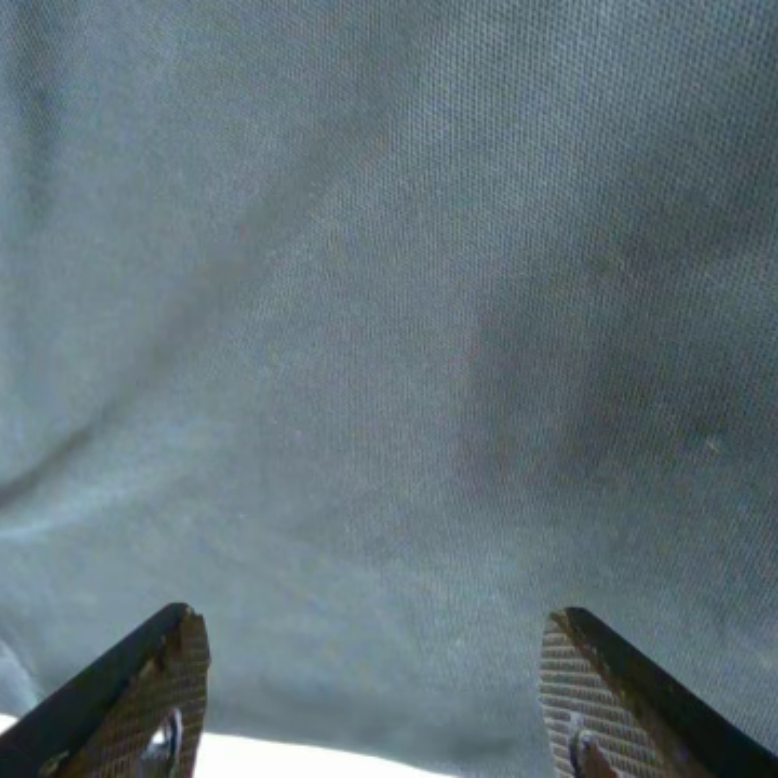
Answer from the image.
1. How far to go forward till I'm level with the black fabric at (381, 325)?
7.5 centimeters.
